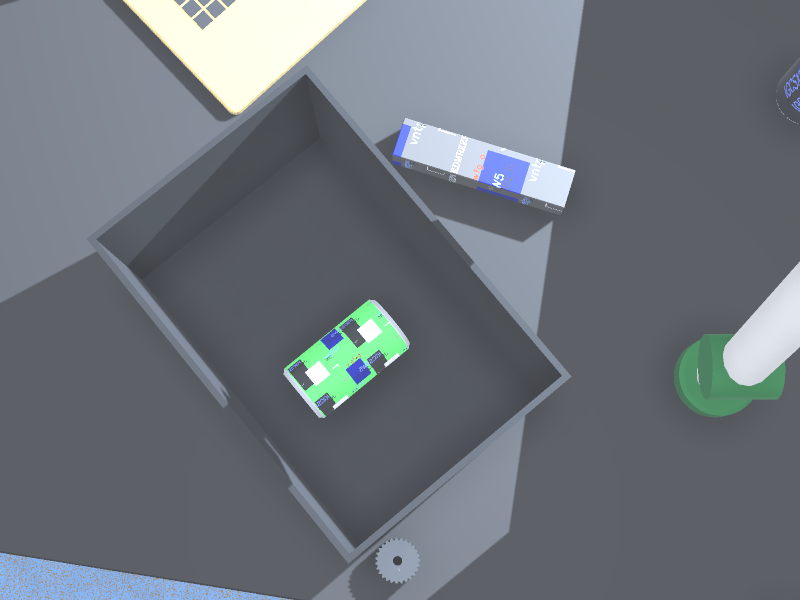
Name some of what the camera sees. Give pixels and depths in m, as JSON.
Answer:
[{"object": "can", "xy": [347, 358], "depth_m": 1.351}]

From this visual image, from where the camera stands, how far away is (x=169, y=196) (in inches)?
49.68

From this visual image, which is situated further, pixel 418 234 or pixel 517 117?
pixel 517 117

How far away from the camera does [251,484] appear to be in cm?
140.0

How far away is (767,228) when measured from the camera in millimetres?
1441

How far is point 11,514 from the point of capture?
139.6 cm

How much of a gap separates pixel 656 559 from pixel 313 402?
39.5cm

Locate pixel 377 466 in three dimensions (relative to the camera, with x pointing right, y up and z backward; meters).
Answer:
(-0.024, -0.176, -1.400)

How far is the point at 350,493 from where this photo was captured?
1.395 m

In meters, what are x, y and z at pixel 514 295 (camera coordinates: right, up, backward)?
(0.124, 0.005, -1.431)

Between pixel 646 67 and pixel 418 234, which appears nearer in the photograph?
pixel 418 234

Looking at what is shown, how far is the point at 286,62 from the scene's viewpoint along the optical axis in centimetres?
145.9

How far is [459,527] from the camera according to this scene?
139.2 cm

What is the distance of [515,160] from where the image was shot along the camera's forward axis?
141.6 cm

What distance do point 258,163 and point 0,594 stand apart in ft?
3.731

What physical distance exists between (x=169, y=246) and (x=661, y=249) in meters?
0.528

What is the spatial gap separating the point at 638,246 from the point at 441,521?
365 mm
